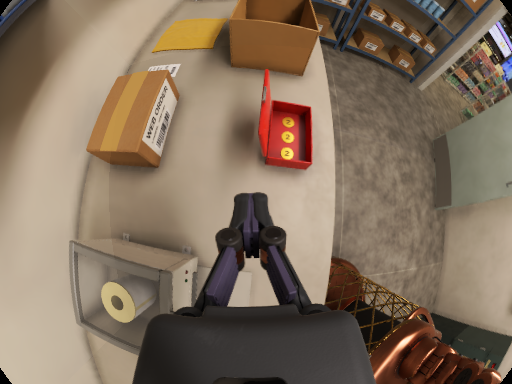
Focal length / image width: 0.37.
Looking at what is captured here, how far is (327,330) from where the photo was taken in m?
0.041

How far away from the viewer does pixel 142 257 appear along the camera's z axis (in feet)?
0.784

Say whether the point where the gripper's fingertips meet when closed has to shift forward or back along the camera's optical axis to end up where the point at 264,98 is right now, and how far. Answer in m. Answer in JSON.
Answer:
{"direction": "forward", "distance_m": 0.122}

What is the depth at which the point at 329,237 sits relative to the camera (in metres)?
0.369

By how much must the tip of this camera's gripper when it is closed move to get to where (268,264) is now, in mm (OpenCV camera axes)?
(10, 21, -41)

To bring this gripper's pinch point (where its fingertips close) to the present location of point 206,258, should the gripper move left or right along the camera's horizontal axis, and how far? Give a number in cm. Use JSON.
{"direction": "left", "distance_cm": 9.5}

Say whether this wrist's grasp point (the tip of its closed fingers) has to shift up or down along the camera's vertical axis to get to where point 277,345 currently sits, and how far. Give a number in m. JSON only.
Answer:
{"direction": "down", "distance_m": 0.024}

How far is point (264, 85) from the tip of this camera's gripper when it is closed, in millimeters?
239

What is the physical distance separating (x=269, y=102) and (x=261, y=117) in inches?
3.99

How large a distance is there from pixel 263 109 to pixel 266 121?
3.9 centimetres

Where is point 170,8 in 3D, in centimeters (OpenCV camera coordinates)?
(-38.2, -82.0, 48.2)

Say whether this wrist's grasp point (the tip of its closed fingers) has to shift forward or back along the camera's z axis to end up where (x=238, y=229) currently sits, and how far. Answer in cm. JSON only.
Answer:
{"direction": "back", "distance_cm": 2.8}

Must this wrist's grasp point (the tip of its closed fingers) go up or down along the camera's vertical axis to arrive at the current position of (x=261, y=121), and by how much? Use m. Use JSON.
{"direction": "up", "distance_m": 0.121}

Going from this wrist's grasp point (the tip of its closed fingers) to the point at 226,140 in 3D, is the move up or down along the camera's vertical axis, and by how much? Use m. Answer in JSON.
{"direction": "up", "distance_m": 0.129}

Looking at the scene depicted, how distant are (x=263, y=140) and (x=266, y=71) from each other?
13.2cm

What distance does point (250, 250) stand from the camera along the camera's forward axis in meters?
0.111

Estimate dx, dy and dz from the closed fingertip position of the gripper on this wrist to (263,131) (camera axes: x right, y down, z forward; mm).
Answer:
(14, -107, 132)

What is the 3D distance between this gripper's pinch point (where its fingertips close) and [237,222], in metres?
0.027

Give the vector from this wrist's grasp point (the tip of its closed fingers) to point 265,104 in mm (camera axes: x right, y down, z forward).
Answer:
(18, -153, 133)

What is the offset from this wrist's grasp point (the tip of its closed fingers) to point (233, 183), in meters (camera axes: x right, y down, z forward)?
(-0.042, -0.035, 0.242)
